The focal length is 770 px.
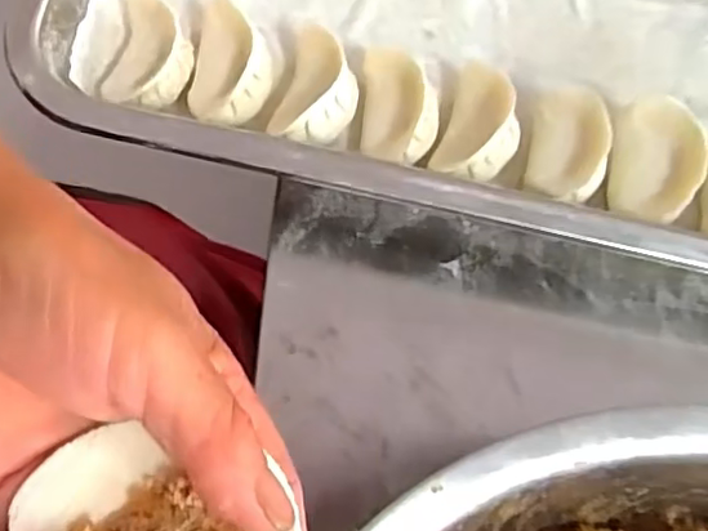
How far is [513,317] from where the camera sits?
33.2 centimetres

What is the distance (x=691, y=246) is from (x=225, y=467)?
19.7cm

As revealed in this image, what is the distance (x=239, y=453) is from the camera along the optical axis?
0.16m

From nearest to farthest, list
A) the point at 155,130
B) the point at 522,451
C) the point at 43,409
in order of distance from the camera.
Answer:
the point at 43,409 → the point at 522,451 → the point at 155,130

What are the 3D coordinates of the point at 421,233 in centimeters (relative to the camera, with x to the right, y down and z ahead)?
(2.7, -1.3, 32.7)

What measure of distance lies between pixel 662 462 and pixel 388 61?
18.0cm

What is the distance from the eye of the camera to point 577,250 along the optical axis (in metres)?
0.33

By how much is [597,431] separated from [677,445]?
0.03m

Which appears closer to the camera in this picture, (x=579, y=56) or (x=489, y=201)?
(x=489, y=201)

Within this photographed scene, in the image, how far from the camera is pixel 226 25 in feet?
1.02

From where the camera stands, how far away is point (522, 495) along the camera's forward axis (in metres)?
0.23

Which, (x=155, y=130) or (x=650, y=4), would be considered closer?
(x=155, y=130)

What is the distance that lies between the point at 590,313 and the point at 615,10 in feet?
0.46

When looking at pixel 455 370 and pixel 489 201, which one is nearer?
pixel 489 201

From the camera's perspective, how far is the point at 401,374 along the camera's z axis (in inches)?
12.26

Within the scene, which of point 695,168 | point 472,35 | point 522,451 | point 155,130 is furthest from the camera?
point 472,35

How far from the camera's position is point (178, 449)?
0.16 metres

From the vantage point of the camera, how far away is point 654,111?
1.066ft

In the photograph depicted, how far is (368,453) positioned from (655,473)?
0.348 feet

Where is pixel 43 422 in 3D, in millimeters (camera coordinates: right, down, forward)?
(-74, 38, 175)

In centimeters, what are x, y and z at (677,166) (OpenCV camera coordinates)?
(12.4, -3.8, 32.0)

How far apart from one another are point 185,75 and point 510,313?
0.17m

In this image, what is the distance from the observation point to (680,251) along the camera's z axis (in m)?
0.29
